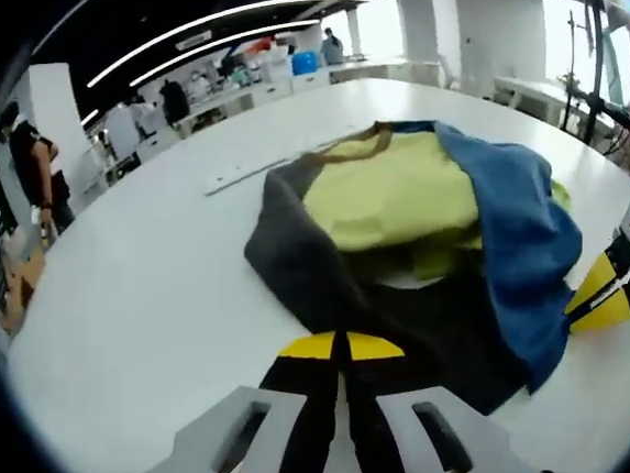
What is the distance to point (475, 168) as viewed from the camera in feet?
0.40

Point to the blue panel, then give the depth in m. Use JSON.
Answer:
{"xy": [522, 219], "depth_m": 0.095}

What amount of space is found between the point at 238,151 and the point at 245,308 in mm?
348

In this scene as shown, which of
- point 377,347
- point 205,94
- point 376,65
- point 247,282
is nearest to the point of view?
point 377,347

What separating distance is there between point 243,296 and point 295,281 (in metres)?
0.05

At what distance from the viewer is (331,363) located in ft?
0.27

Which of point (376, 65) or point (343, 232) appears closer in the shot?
point (343, 232)

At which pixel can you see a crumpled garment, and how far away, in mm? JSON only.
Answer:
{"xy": [418, 197], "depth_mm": 124}

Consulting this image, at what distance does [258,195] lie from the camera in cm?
26.4

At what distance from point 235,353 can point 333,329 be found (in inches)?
2.60

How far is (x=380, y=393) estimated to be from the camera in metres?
0.06

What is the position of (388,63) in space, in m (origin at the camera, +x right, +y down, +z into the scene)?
(0.816, -2.070, 2.113)

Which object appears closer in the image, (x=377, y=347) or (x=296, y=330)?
(x=377, y=347)

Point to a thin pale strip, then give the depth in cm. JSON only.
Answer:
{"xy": [241, 177], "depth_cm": 30.9}

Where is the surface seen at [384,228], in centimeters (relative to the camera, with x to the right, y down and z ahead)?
(3.9, -0.5, 12.9)

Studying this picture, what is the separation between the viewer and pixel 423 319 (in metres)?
0.12

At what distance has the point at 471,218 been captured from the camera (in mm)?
107

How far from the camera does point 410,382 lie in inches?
2.46

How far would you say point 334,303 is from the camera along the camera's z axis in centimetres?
12.5

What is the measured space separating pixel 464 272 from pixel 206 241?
9.07 inches

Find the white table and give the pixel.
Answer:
[130,306]
